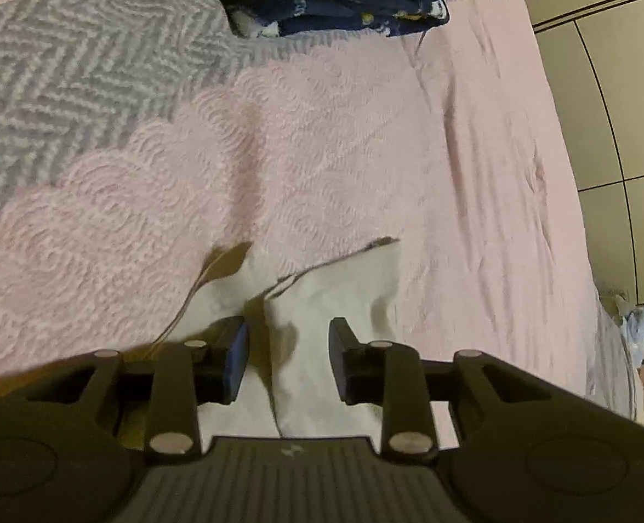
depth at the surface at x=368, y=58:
28.3cm
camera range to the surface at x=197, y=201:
14.9cm
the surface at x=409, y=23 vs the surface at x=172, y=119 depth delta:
19.8cm
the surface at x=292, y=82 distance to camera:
20.9cm
